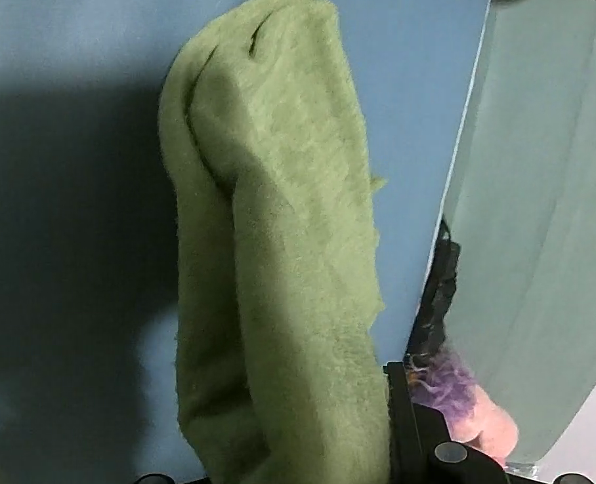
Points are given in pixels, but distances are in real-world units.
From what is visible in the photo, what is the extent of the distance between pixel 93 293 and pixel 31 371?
0.04 metres

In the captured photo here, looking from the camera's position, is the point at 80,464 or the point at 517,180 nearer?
the point at 80,464

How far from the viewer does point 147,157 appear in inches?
5.03

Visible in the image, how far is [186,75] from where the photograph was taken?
11.2 cm

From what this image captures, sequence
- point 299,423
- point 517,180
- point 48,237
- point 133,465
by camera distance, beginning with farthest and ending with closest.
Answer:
1. point 517,180
2. point 133,465
3. point 48,237
4. point 299,423

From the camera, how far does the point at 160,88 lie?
4.78 inches

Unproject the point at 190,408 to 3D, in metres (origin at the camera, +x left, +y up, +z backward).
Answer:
(0.026, -0.038, -0.086)

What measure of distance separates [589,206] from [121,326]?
0.58 metres

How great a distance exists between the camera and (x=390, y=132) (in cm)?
28.9

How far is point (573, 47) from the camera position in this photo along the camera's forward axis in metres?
0.40

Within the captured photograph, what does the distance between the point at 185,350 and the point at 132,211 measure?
61 millimetres

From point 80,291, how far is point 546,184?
560 mm

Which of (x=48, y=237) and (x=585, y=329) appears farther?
(x=585, y=329)

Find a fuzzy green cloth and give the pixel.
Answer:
(274, 240)

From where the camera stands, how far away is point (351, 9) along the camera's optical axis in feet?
0.63

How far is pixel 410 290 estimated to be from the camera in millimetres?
513

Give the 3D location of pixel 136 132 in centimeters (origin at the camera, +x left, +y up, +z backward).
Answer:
(5.3, 3.5, -12.0)

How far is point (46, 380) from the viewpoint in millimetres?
114
